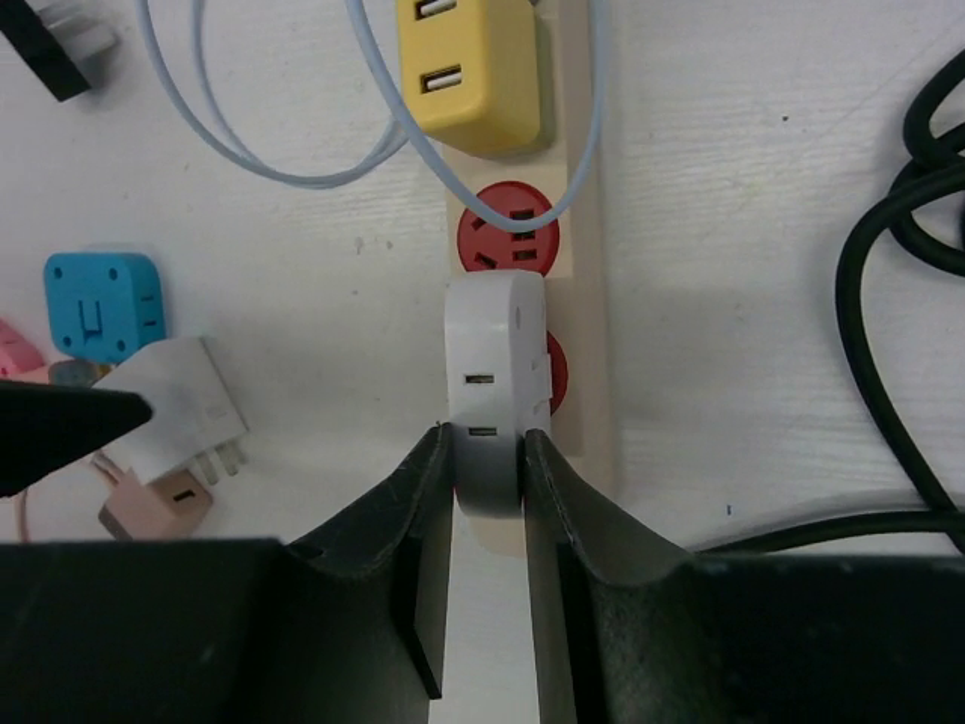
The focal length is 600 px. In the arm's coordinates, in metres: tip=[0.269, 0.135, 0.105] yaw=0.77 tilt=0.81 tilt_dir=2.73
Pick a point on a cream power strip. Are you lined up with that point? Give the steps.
Cream power strip: at (593, 408)
Going straight down, the gripper lands at: (543, 408)
Gap right in the picture ≈ 0.013 m
Gap up in the picture ≈ -0.001 m
Picture right, in the arm's axes = (cos(yaw), sin(yaw)) = (cos(0.77), sin(0.77)) = (0.718, 0.696)
Picture up, in the arm's axes = (-sin(yaw), cos(yaw)) = (-0.696, 0.718)
Move = gap right · picture right + gap up · picture up = 0.013 · (0.718, 0.696) + (-0.001) · (-0.696, 0.718) = (0.010, 0.008) m
Target = tip + move = (0.269, 0.135) + (0.010, 0.008) = (0.279, 0.143) m
Distance to move = √(0.010² + 0.008²) = 0.013 m
Lined up (within 0.02 m)? 0.013 < 0.02, so yes
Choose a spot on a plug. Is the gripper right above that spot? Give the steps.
Plug: at (495, 349)
Going straight down, the gripper lands at: (543, 408)
Gap right in the picture ≈ 0.004 m
Gap up in the picture ≈ 0.024 m
Picture right, in the arm's axes = (cos(yaw), sin(yaw)) = (cos(0.77), sin(0.77)) = (0.718, 0.696)
Picture up, in the arm's axes = (-sin(yaw), cos(yaw)) = (-0.696, 0.718)
Move = gap right · picture right + gap up · picture up = 0.004 · (0.718, 0.696) + 0.024 · (-0.696, 0.718) = (-0.014, 0.020) m
Target = tip + move = (0.269, 0.135) + (-0.014, 0.020) = (0.255, 0.155) m
Distance to move = √((-0.014)² + 0.020²) = 0.024 m
Lined up (within 0.02 m)? 0.024 ≥ 0.02, so no
